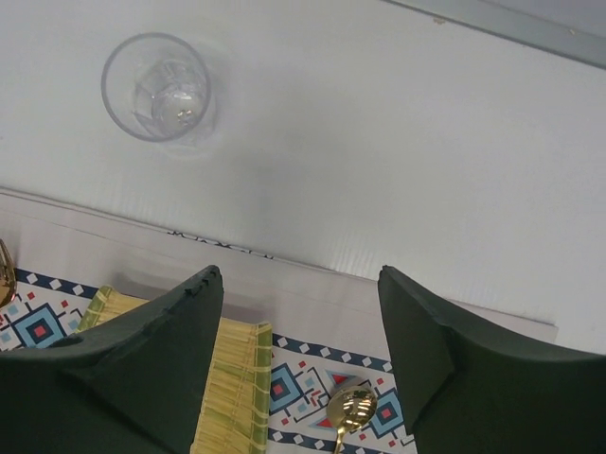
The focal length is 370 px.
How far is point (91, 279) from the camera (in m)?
0.288
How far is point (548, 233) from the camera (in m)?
0.311
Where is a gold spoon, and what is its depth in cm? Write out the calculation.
Pixel: (352, 407)
Opposite edges: (330, 400), (359, 428)
Size in the image = sqrt((359 - 330)^2 + (428 - 400)^2) = 40 px
True size ≈ 3.0 cm
Distance = focal length * true size / size in the image = 370 * 3.0 / 40 = 27.8 cm
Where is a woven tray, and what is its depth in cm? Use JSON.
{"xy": [234, 413], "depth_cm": 28.2}
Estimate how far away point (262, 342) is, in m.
0.270
